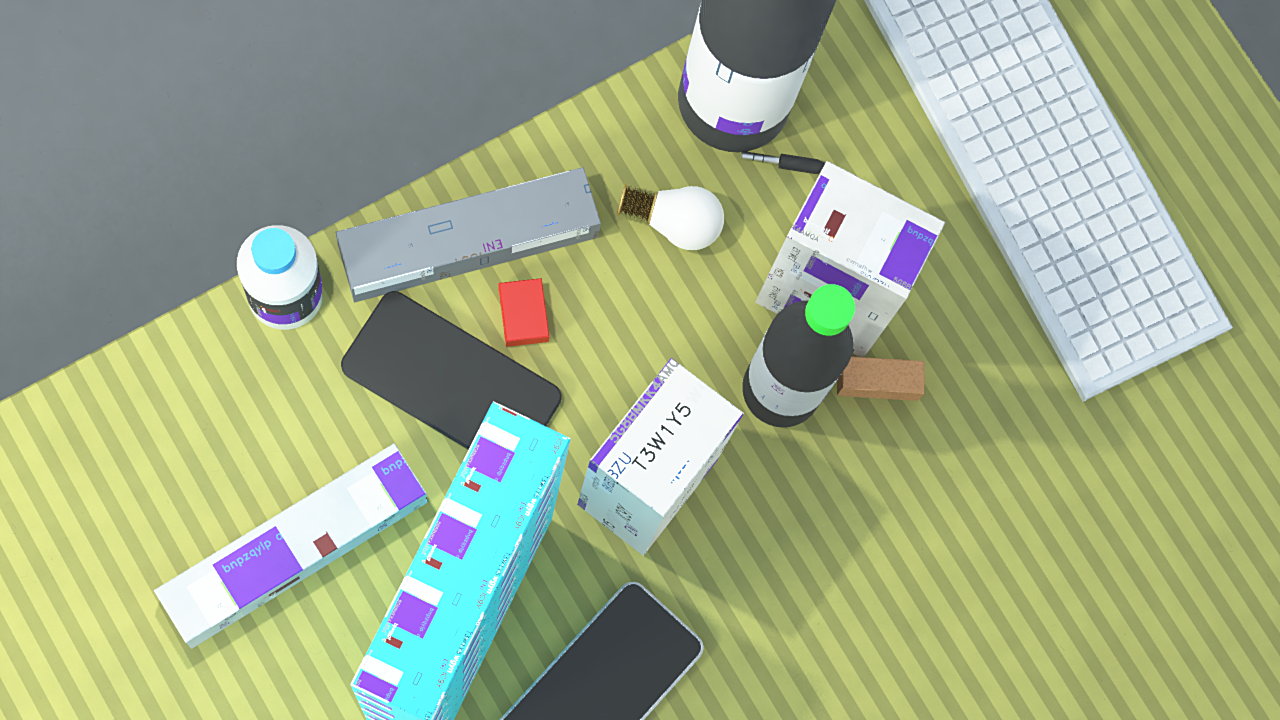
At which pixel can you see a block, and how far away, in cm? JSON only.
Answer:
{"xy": [523, 312], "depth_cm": 164.7}

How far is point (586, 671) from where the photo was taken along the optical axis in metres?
1.596

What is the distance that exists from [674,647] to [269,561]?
0.969 feet

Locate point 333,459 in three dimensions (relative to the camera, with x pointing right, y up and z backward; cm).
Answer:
(-22.4, -7.3, -162.7)

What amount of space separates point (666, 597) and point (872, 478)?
179 mm

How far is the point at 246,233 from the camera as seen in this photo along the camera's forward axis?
2.385 m

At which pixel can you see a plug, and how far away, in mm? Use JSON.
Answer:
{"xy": [787, 162], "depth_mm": 1699}

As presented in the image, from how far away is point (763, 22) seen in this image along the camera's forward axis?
147.7 centimetres

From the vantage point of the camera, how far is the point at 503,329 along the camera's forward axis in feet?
5.449

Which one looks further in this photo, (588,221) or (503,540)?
(588,221)

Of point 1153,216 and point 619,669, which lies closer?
point 619,669

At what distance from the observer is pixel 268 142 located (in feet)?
7.912

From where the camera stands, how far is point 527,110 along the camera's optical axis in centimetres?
244.4

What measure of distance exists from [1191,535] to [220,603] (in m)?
0.715

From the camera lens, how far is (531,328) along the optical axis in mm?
1645

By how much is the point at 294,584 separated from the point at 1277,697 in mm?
724

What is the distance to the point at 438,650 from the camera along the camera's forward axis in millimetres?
1314

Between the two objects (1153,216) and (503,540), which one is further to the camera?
(1153,216)

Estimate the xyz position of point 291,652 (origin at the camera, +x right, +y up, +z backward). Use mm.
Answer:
(-249, -209, -1591)
